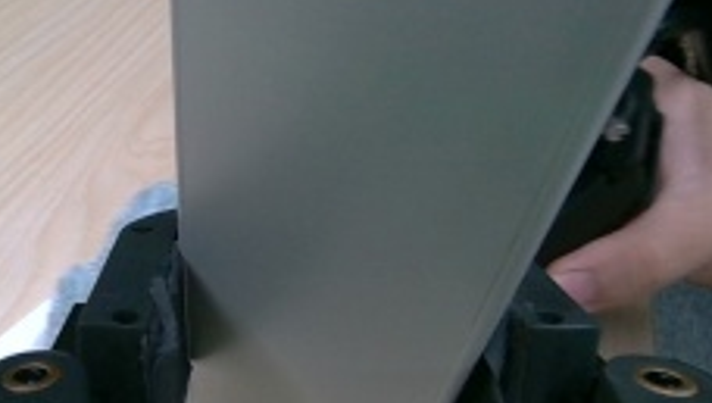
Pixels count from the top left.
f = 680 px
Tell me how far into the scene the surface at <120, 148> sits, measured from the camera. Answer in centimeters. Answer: 34.2 cm
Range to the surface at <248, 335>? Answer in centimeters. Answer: 9.4 cm
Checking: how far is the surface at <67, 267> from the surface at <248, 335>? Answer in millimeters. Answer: 211 mm
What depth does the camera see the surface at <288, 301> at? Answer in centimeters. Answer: 8.7 cm
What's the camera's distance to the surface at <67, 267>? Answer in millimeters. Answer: 275 mm
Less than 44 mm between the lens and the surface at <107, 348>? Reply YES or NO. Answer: NO
